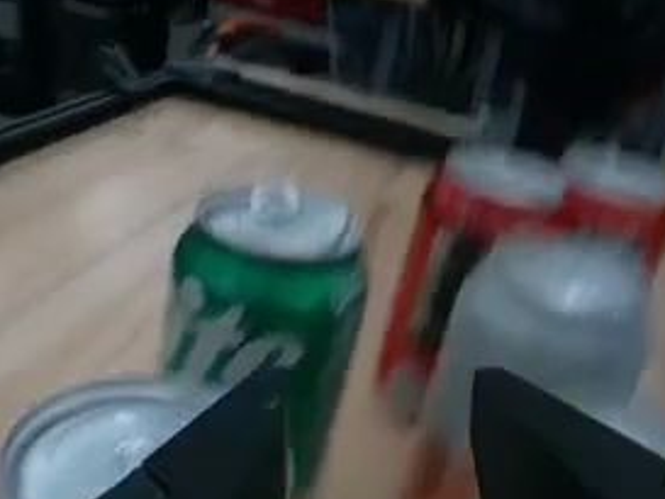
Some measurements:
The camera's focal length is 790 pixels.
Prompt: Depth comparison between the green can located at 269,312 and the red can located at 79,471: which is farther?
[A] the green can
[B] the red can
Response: A

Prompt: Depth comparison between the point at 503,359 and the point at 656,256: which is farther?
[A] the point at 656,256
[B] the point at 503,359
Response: A

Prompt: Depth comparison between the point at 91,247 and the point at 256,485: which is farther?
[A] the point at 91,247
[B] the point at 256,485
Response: A

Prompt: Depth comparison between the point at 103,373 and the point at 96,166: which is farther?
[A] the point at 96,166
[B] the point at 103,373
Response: A

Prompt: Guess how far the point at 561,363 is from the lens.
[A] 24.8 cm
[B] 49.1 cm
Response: A

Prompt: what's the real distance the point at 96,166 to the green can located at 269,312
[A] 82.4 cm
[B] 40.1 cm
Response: B

